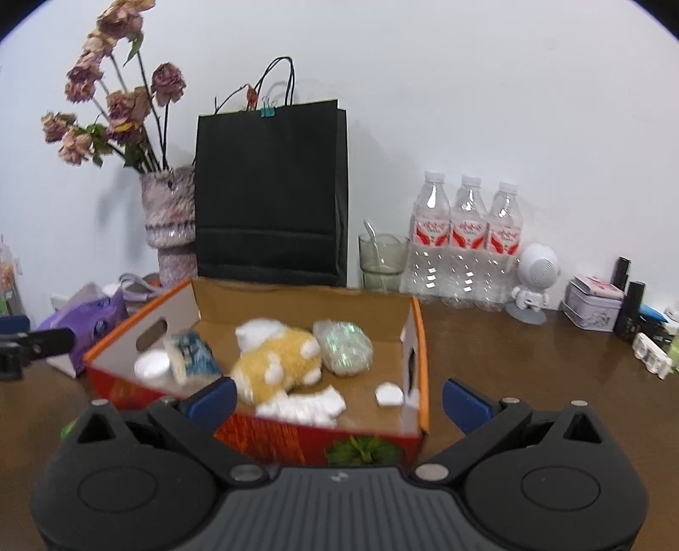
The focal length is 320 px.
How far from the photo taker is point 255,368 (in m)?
0.281

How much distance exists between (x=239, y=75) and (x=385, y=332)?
543mm

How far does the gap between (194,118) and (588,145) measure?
2.533ft

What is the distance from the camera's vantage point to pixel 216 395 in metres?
0.110

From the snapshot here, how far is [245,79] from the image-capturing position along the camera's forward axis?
46.8 centimetres

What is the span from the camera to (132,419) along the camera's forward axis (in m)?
0.073

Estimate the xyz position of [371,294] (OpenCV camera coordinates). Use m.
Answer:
(0.039, -0.014, 0.399)

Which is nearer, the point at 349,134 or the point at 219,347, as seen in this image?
the point at 219,347

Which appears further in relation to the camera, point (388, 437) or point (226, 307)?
point (226, 307)

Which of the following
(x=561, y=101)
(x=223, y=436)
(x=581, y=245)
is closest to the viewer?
(x=223, y=436)

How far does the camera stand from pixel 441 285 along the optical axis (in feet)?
1.728

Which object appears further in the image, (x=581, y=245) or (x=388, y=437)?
(x=581, y=245)

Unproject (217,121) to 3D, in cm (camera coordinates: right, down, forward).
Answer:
(-19.9, -29.9, 42.1)

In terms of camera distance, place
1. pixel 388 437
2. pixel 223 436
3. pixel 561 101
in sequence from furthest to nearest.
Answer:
pixel 561 101, pixel 223 436, pixel 388 437

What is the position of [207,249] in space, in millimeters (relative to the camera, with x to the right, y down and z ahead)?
(-230, -97, 505)

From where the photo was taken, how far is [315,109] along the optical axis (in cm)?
38.3

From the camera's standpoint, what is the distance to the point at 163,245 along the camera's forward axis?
513 mm

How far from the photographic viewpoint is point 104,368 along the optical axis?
0.266 m

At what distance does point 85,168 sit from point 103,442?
981 millimetres

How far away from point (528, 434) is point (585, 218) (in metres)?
0.586

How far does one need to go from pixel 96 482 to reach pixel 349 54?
60.7 cm

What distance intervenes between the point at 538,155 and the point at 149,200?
0.703 meters

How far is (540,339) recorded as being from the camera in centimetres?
43.1
